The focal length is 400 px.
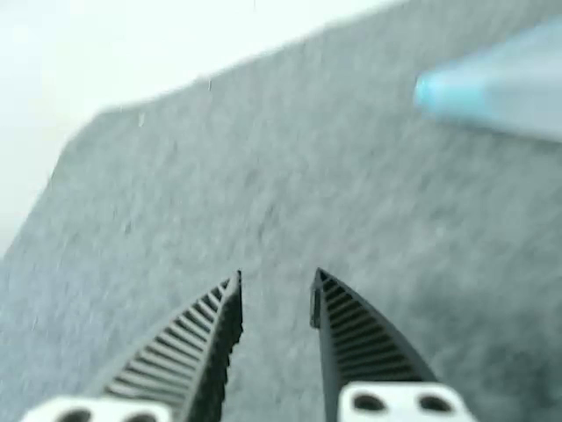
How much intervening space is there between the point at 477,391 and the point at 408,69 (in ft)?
0.821

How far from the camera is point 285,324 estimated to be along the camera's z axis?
0.233 metres

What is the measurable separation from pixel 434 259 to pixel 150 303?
0.648ft

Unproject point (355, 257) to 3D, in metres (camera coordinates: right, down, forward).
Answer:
(0.046, 0.028, 0.241)

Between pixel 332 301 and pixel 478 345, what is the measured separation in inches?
4.40

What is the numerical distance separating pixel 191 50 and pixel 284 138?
22.5cm

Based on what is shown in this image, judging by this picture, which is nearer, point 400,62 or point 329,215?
point 329,215

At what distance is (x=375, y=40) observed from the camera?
0.374 meters

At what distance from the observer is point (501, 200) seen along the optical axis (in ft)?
0.732

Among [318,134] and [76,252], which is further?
[76,252]

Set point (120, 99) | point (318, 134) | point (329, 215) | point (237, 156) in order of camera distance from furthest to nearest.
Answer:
point (120, 99), point (237, 156), point (318, 134), point (329, 215)

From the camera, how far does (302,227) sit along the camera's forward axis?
0.272 meters

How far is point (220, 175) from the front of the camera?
34.8 centimetres

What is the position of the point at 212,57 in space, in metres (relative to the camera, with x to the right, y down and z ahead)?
(-0.083, -0.186, 0.483)

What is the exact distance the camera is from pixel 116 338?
28.5 centimetres

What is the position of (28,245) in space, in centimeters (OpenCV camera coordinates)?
(-27.0, 3.7, 42.6)

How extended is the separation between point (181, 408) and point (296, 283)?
17.5 centimetres

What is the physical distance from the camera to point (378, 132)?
29.9cm

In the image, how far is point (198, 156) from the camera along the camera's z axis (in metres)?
0.382

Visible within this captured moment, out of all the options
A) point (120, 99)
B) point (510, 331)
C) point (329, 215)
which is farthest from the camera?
point (120, 99)

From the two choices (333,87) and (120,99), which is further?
(120,99)

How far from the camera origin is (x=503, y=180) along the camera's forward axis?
0.230 meters

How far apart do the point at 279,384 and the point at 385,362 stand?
0.140 metres
